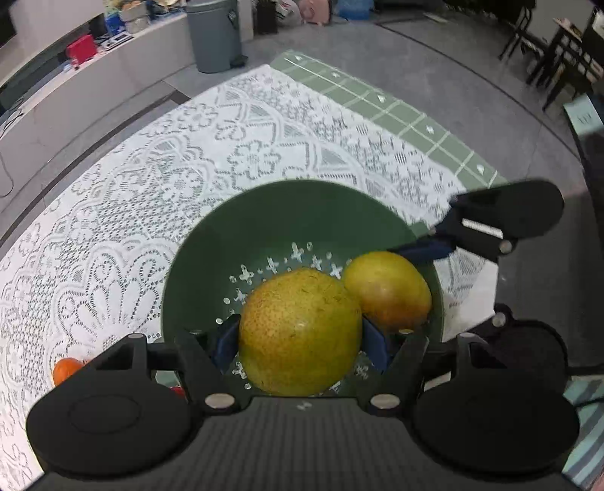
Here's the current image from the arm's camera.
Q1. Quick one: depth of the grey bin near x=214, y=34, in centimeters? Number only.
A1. 95.3

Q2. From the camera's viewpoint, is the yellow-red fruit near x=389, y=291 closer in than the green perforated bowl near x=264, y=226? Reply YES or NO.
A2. YES

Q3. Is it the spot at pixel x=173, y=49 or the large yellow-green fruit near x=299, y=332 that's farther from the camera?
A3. spot at pixel x=173, y=49

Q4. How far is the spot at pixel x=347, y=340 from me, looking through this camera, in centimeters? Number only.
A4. 12.4

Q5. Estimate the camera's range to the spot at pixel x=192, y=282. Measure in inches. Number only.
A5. 8.0

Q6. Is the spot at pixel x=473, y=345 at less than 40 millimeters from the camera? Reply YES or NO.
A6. NO

